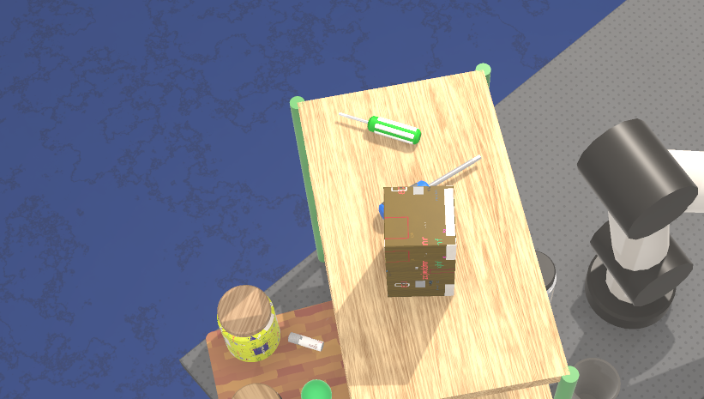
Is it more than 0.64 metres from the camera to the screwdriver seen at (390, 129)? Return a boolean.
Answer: True
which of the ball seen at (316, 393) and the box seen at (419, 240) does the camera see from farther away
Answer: The ball lies farther out.
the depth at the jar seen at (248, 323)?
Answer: The depth is 1.56 metres.
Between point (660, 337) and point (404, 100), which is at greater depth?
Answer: Probably point (660, 337).
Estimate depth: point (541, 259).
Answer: It's 1.55 metres away.
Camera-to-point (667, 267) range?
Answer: Roughly 1.50 metres from the viewpoint.
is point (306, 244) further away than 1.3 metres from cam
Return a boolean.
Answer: True
